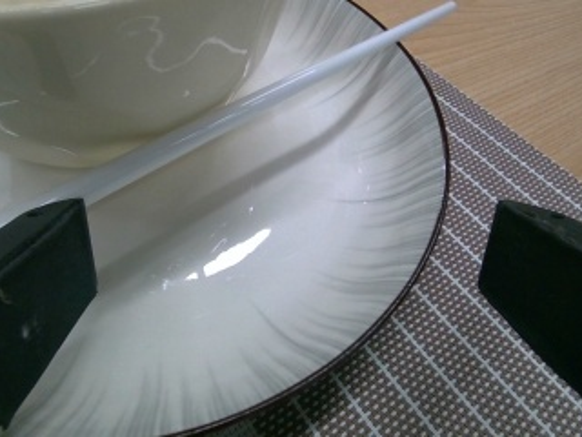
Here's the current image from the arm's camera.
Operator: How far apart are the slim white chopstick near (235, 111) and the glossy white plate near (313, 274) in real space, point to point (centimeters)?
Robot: 6.7 centimetres
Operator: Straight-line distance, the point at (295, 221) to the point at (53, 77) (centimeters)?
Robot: 7.6 centimetres
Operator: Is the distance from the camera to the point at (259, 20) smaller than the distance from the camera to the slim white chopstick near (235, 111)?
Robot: yes
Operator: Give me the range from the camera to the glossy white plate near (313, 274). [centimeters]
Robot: 11.2 centimetres
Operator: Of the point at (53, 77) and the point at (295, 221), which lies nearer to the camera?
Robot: the point at (53, 77)
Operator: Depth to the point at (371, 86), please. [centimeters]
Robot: 14.4 centimetres
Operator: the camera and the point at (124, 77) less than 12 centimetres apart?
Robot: yes
